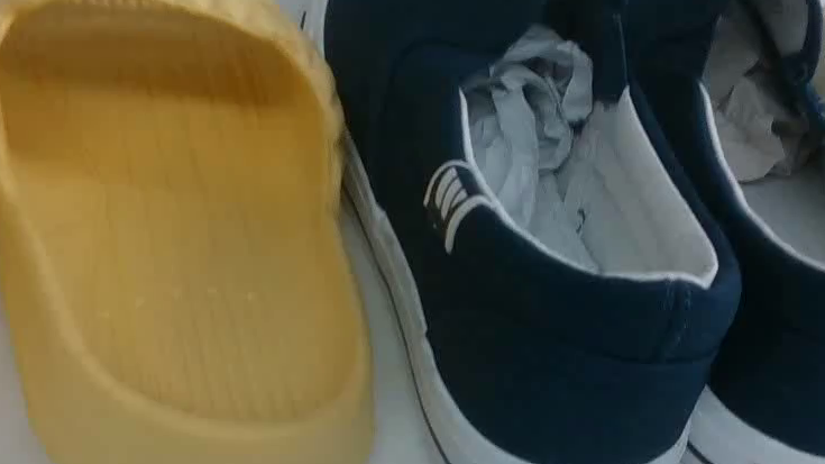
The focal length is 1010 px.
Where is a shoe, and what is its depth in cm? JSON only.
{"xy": [560, 272], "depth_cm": 20.2}
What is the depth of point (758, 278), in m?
0.229
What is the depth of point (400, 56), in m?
0.271
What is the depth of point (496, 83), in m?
0.276
